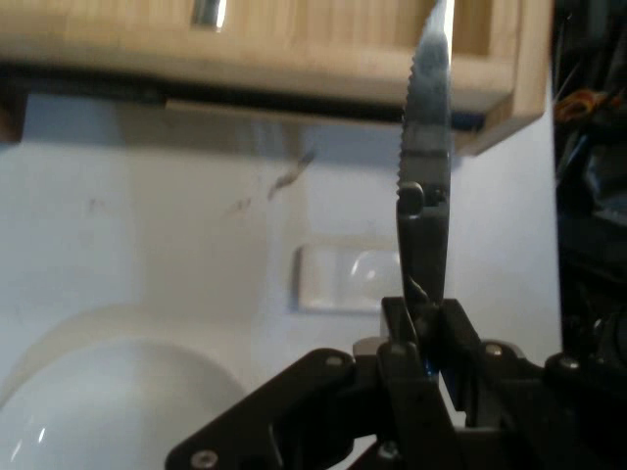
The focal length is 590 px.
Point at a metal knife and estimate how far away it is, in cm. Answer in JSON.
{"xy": [427, 137], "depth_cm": 17.4}
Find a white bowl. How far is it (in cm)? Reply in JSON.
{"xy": [114, 403], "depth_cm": 37.6}
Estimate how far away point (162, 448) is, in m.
0.377
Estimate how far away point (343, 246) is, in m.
0.401
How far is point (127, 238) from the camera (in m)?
0.395
